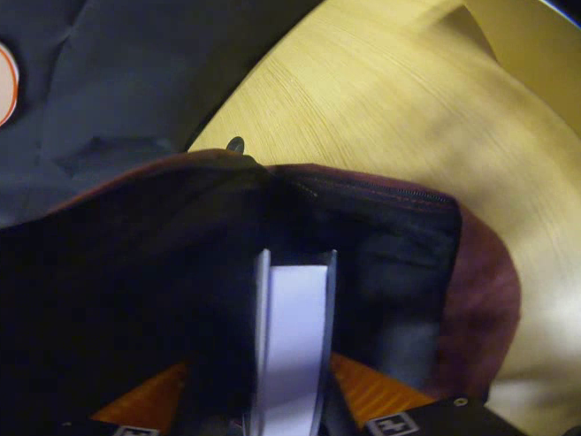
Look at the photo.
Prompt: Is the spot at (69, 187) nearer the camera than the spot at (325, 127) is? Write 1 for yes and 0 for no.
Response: 0

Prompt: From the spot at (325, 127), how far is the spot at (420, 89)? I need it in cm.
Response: 13.1

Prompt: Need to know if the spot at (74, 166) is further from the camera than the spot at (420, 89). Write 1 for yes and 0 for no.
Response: 1

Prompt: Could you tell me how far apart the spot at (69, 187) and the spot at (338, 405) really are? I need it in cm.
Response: 62.8

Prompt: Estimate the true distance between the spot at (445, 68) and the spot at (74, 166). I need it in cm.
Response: 63.3

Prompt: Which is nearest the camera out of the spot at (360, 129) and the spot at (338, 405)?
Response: spot at (338, 405)

